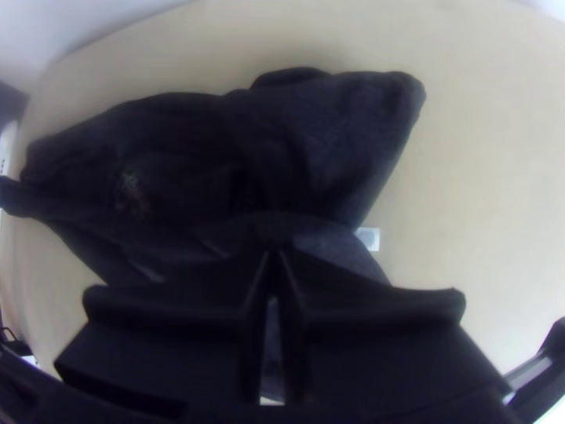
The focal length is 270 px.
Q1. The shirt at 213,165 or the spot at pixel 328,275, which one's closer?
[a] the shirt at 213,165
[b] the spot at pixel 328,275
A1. b

